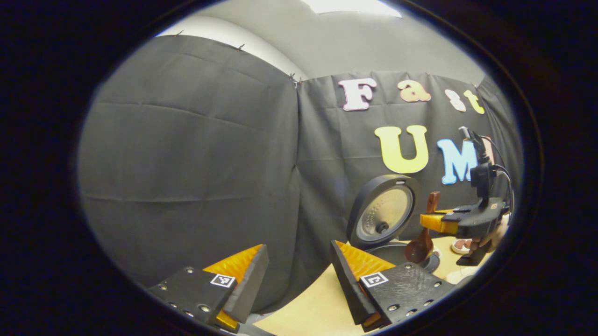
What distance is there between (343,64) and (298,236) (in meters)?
3.385

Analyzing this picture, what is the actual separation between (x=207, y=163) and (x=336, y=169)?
74.5 centimetres

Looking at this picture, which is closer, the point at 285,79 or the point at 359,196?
the point at 359,196

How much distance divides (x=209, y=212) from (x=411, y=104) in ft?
4.705

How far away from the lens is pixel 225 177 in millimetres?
627

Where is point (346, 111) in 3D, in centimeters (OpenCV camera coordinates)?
(35.0, -48.8, 98.2)

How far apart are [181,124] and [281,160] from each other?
649 millimetres

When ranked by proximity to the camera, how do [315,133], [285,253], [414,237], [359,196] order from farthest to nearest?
[315,133] → [285,253] → [414,237] → [359,196]

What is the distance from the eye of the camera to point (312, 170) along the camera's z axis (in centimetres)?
101.3

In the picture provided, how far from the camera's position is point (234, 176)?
2.185ft

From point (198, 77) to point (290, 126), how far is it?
29.48 inches

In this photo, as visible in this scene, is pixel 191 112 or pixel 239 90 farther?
pixel 239 90

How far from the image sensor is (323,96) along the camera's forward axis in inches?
43.21

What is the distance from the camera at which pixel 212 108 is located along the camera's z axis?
56.7 centimetres

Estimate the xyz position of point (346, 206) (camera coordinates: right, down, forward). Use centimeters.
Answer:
(29.5, 25.9, 87.4)

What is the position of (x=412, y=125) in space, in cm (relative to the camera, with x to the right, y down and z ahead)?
(75.5, -33.9, 73.8)

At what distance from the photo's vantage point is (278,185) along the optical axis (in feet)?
2.978

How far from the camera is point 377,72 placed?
912mm

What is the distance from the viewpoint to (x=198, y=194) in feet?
1.666

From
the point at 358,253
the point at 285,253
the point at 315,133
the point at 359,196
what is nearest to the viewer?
the point at 358,253

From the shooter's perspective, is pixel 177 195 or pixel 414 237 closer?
pixel 177 195

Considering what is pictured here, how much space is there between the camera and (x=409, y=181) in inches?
13.32

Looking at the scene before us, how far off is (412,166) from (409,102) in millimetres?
555
